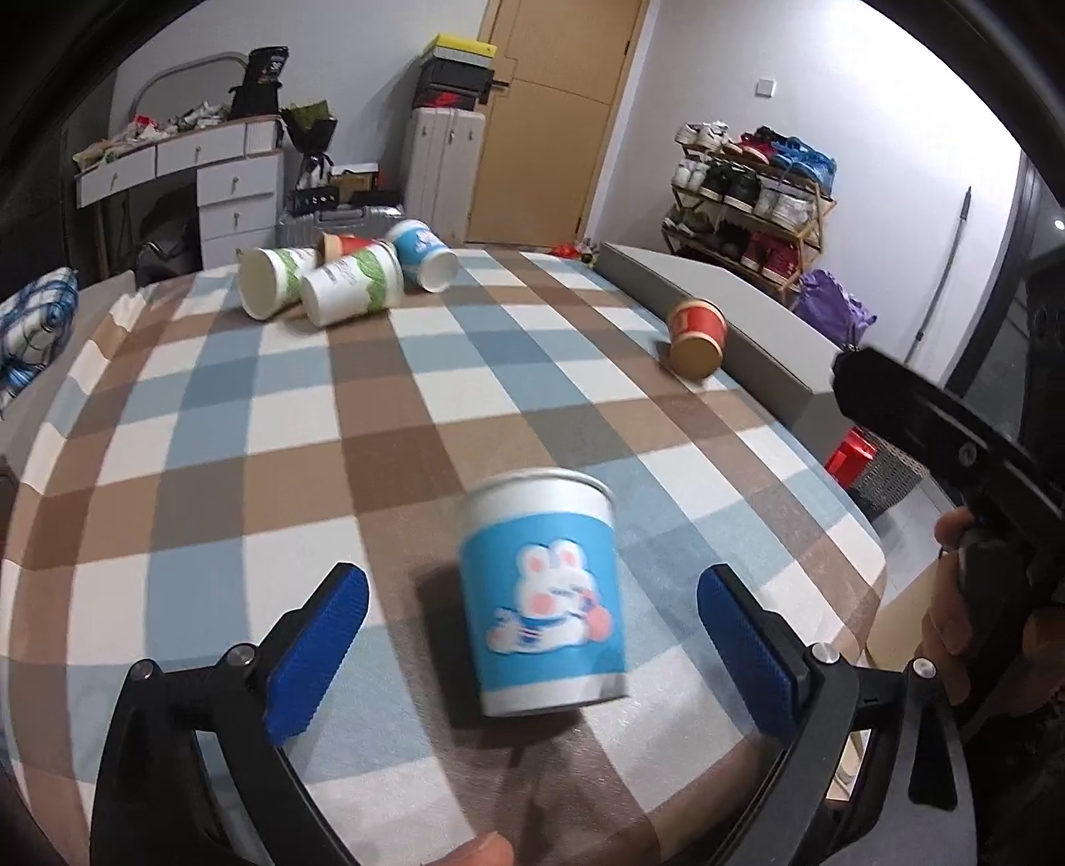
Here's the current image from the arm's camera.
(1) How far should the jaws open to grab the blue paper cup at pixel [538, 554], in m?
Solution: 0.06 m
